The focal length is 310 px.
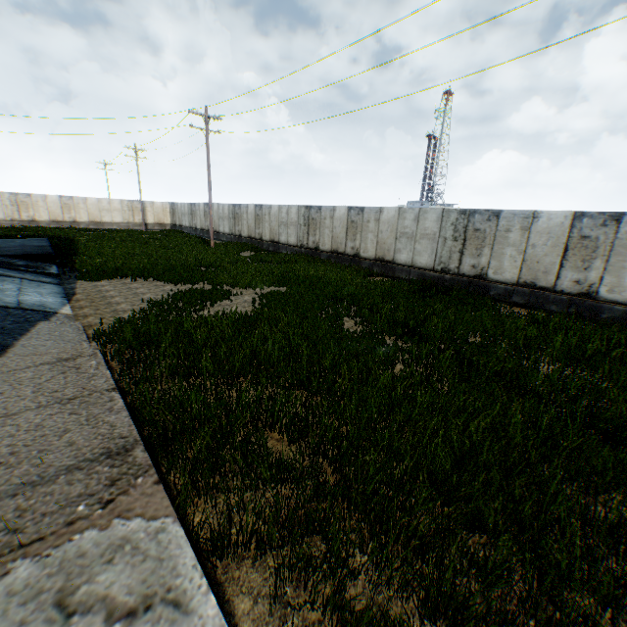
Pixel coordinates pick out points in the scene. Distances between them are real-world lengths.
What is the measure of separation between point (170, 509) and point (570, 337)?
9873 mm

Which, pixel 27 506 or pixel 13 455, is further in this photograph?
pixel 13 455

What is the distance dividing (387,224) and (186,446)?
15492 millimetres

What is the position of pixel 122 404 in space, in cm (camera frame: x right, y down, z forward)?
(-251, 119, 413)

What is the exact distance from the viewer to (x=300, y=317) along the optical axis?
31.1ft

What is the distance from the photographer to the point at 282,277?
48.5 ft

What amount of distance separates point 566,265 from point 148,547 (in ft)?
47.1

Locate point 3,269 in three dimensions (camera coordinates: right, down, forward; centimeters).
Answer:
(-1200, -169, 1213)

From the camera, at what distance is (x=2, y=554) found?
232 cm

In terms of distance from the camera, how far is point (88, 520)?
2.60 metres

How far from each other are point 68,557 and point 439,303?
1112 cm

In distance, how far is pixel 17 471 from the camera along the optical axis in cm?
302

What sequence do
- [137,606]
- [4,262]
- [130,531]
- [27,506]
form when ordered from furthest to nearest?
1. [4,262]
2. [27,506]
3. [130,531]
4. [137,606]

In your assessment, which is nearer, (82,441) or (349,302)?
(82,441)

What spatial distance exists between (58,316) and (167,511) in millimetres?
8521

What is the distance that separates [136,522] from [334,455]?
2297 millimetres

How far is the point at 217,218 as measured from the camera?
32594mm

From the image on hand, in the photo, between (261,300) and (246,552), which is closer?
(246,552)

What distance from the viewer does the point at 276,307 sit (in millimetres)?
10344

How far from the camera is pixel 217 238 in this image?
33.2 m

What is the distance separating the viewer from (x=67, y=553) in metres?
2.35

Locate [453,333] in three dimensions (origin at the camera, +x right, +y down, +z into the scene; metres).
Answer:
(3.95, 0.57, 8.87)

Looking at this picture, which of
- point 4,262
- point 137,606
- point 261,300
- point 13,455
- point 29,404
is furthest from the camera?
point 4,262
